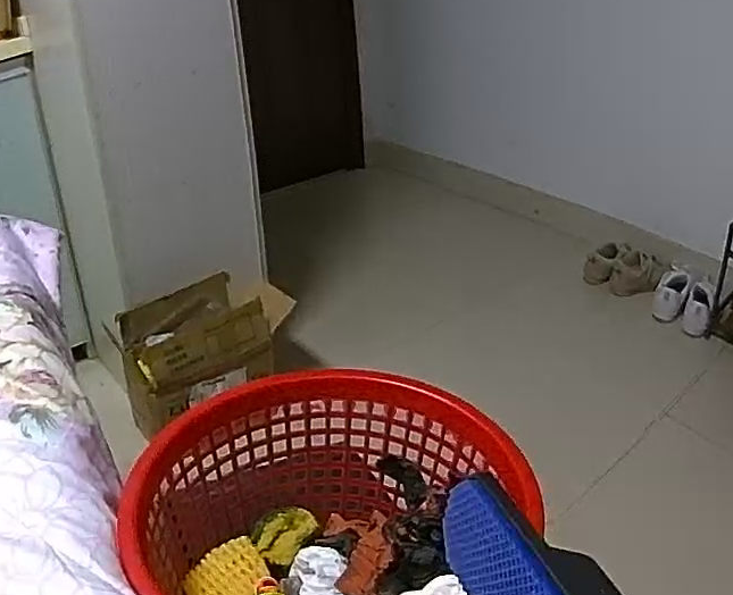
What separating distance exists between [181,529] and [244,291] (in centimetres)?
106.4

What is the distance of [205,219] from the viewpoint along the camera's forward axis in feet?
4.314

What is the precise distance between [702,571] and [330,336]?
994mm

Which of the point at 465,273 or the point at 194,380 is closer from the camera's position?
the point at 194,380

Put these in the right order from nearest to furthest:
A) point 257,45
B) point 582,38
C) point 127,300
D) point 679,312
point 127,300 < point 679,312 < point 582,38 < point 257,45

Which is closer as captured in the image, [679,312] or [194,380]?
[194,380]

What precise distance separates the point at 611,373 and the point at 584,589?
153.3 centimetres

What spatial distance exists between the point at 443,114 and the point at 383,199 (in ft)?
1.229

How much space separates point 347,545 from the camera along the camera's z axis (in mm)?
390

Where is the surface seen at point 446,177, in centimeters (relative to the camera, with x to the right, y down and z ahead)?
(29.4, -42.0, 247.7)

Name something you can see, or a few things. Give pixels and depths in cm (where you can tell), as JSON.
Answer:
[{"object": "red mesh basket", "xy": [228, 458]}, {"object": "open cardboard box", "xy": [194, 342], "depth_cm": 121.9}]

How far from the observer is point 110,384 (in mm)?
1469

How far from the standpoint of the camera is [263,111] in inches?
92.34

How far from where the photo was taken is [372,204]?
7.671 feet

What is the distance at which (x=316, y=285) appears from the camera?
1.863 m

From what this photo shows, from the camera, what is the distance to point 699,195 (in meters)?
1.779

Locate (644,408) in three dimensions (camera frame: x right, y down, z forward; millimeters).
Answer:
(608, 227, 1405)

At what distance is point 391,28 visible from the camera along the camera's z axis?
2382mm
